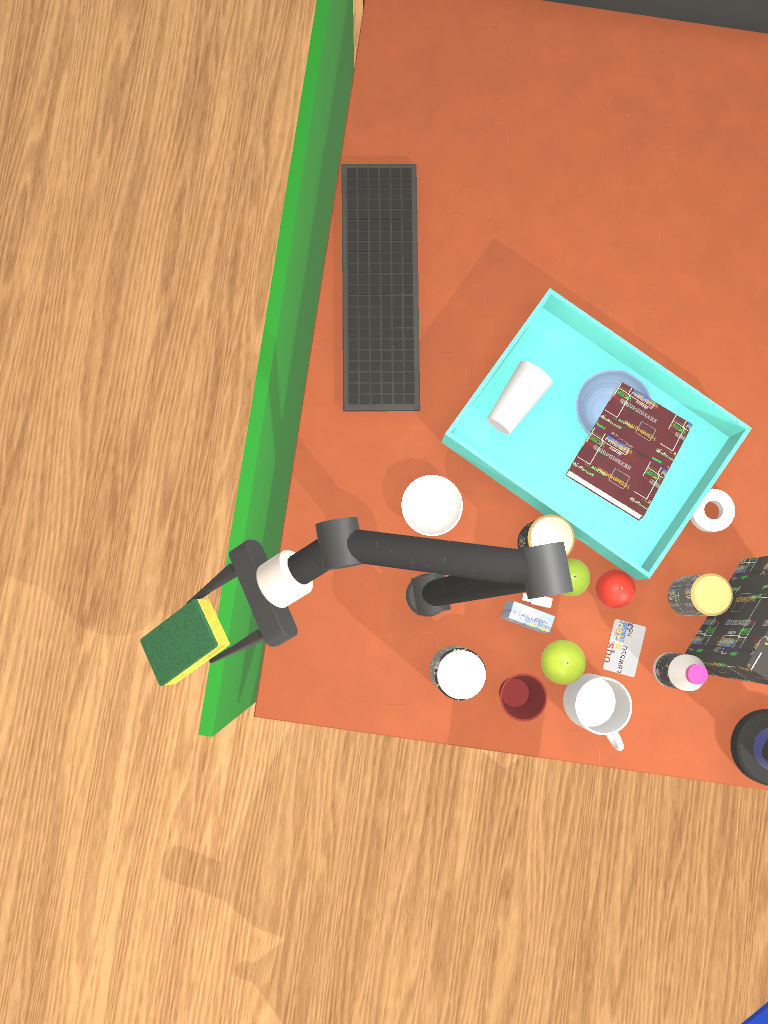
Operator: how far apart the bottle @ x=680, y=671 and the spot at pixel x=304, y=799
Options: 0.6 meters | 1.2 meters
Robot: 1.2 meters
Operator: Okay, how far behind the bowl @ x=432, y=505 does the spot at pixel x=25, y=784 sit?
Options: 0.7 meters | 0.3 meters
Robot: 0.7 meters
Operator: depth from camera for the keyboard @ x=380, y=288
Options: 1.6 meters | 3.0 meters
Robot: 1.6 meters
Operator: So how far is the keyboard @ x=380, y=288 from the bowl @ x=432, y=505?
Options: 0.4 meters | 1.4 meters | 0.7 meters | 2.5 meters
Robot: 0.4 meters
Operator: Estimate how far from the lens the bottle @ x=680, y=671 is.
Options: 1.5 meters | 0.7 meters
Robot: 1.5 meters
